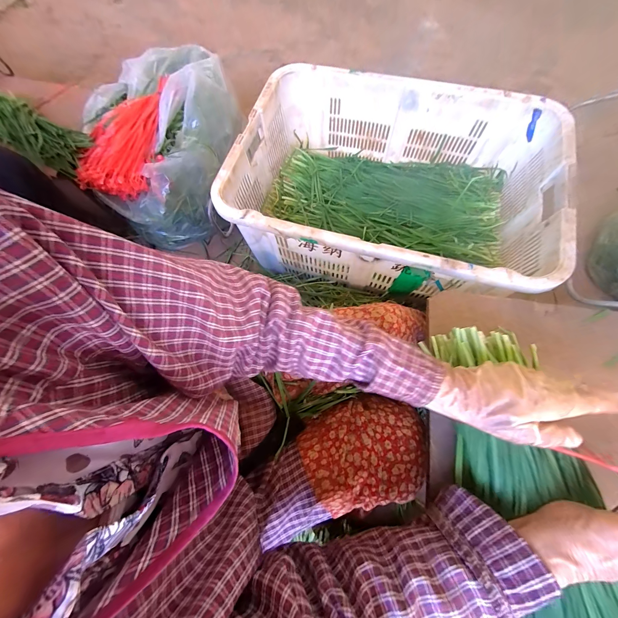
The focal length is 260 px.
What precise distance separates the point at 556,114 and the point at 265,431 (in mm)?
876

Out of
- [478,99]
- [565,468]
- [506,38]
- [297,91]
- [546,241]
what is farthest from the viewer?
[506,38]

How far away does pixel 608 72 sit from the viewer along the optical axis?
1.175 m

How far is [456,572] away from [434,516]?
0.161 ft

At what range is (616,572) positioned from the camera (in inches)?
8.11

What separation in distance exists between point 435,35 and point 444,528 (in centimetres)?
184.6

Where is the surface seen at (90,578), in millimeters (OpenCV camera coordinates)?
(-119, 147, 144)

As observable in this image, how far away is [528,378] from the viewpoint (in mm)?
252

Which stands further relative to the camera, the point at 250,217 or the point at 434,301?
the point at 250,217

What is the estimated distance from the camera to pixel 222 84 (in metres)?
0.674

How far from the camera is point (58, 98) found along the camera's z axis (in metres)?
0.834

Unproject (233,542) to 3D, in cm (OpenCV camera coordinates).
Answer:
(-7.0, 21.6, 24.3)

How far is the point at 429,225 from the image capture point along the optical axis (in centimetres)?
70.0

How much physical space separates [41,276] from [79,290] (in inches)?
0.70

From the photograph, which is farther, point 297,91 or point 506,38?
point 506,38

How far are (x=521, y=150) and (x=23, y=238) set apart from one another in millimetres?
924

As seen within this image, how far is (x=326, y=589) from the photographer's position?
0.241 meters

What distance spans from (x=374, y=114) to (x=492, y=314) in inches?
24.04

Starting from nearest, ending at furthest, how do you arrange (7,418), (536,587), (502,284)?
(7,418) < (536,587) < (502,284)

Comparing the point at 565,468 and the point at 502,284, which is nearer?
the point at 565,468

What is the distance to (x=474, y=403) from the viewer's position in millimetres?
247

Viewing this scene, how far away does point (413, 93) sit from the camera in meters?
0.630

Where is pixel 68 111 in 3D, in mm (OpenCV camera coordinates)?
(-770, -633, 845)
